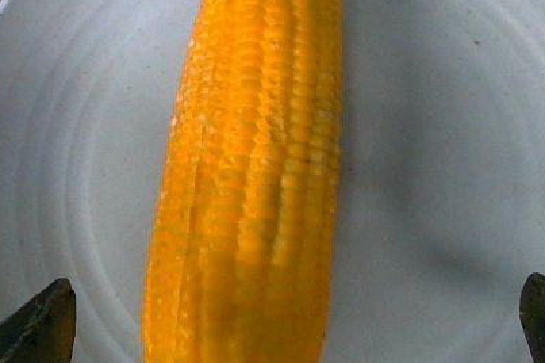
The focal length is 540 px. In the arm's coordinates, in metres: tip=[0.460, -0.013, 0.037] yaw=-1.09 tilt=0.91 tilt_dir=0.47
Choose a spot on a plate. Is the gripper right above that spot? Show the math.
Plate: pixel (511, 144)
Where the gripper would land: (279, 313)
Error right in the picture ≈ 0.082 m
Error up in the picture ≈ 0.061 m
Picture right, in the arm's axes = (cos(yaw), sin(yaw)) = (cos(-1.09), sin(-1.09)) = (0.462, -0.887)
Picture up, in the arm's axes = (-sin(yaw), cos(yaw)) = (0.887, 0.462)
Move = error right × picture right + error up × picture up = 0.082 × (0.462, -0.887) + 0.061 × (0.887, 0.462) = (0.092, -0.045) m
Target = tip + move = (0.460, -0.013) + (0.092, -0.045) = (0.552, -0.058) m
Distance to move = √(0.092² + (-0.045)²) = 0.102 m
Lined up (within 0.02 m)? 0.102 ≥ 0.02, so no
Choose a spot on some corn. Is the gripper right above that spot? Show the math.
Corn: pixel (241, 245)
Where the gripper would land: (279, 313)
Error right in the picture ≈ -0.010 m
Error up in the picture ≈ 0.015 m
Picture right, in the arm's axes = (cos(yaw), sin(yaw)) = (cos(-1.09), sin(-1.09)) = (0.462, -0.887)
Picture up, in the arm's axes = (-sin(yaw), cos(yaw)) = (0.887, 0.462)
Move = error right × picture right + error up × picture up = -0.010 × (0.462, -0.887) + 0.015 × (0.887, 0.462) = (0.009, 0.016) m
Target = tip + move = (0.460, -0.013) + (0.009, 0.016) = (0.469, 0.003) m
Distance to move = √(0.009² + 0.016²) = 0.018 m
Lined up (within 0.02 m)? 0.018 < 0.02, so yes
